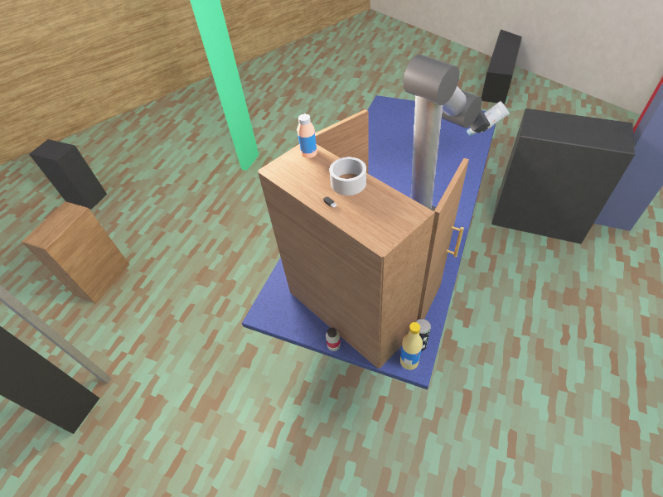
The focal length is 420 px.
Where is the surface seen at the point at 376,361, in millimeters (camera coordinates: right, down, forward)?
(145, 362, 1336)

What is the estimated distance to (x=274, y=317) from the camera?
59.86 inches

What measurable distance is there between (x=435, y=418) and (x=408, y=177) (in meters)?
1.139

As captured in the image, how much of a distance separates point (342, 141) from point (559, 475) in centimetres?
167.4

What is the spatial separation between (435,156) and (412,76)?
293 millimetres

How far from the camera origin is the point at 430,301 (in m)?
1.455

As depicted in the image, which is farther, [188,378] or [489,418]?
[188,378]

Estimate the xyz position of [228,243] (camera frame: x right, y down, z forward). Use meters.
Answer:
(-0.682, -0.030, 2.759)

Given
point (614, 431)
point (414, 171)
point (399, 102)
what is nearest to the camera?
point (414, 171)

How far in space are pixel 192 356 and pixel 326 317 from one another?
1150 mm

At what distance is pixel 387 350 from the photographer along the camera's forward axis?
52.07 inches

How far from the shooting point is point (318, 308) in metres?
1.448

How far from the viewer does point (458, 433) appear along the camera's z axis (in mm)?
1912

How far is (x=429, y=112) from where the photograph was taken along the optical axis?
3.960ft

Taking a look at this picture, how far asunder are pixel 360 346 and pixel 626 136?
181.6cm

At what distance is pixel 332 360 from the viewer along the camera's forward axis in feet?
7.161

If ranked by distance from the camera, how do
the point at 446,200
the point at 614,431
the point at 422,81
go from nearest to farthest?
the point at 446,200 < the point at 422,81 < the point at 614,431

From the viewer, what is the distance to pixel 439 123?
1259mm

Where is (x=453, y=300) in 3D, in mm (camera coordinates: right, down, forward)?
(692, 293, 2362)

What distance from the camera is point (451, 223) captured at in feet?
4.029

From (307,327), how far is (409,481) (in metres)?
0.899
